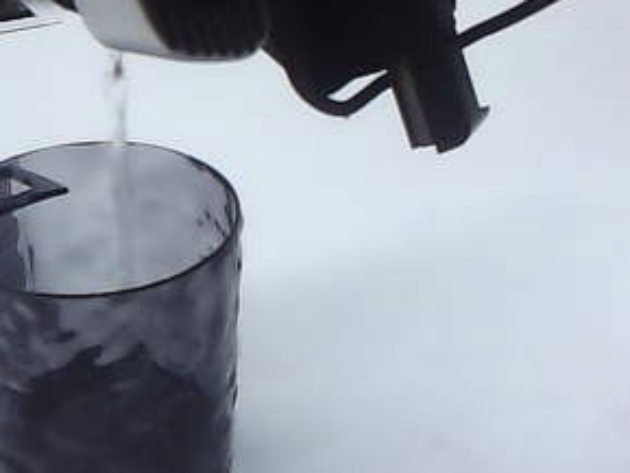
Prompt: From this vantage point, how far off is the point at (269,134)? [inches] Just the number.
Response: 19.6

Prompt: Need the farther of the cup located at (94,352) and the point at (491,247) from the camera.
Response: point at (491,247)

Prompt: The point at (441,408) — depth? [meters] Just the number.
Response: 0.337

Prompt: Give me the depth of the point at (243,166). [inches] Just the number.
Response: 18.5

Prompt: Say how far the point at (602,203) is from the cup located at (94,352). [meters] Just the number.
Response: 0.293

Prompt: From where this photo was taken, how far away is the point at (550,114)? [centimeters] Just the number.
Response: 53.0

